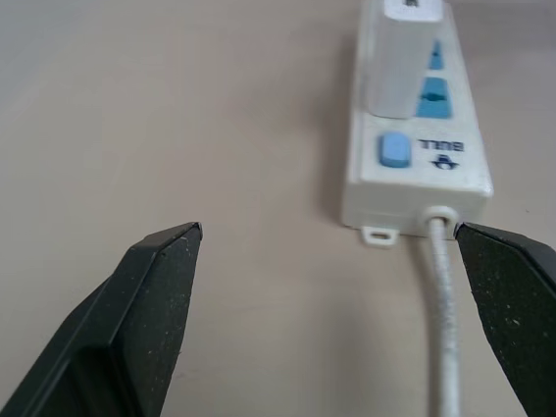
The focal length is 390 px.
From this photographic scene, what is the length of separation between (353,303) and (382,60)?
0.101 metres

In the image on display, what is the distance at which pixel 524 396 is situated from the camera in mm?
71

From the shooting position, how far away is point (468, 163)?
160 millimetres

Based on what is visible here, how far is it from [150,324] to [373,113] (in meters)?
0.146

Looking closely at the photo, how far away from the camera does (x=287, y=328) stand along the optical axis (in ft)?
0.494

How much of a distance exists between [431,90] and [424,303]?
0.347 ft

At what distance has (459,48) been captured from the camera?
21.3 centimetres

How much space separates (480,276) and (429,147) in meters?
0.091

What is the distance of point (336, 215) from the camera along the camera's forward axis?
188mm

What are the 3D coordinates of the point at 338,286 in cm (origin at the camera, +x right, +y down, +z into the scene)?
(2.6, 3.3, 16.4)

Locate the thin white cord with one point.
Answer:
(442, 315)

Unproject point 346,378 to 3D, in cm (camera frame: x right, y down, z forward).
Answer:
(2.5, 6.2, 14.1)

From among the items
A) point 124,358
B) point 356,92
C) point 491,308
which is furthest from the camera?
point 356,92

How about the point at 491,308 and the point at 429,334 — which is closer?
the point at 491,308

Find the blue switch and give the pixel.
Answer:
(395,150)

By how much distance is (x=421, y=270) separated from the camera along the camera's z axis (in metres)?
0.169

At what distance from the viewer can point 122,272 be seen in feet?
0.228

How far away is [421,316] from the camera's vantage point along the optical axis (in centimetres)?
15.4

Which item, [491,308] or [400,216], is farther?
[400,216]
